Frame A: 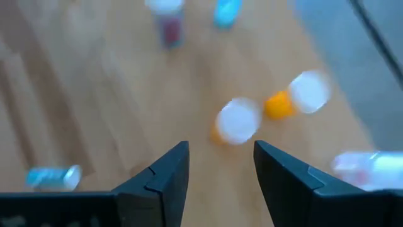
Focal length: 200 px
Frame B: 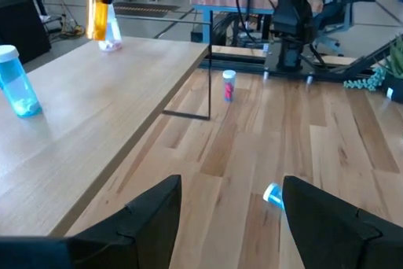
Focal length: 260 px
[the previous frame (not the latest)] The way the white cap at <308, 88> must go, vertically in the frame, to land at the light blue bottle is up.
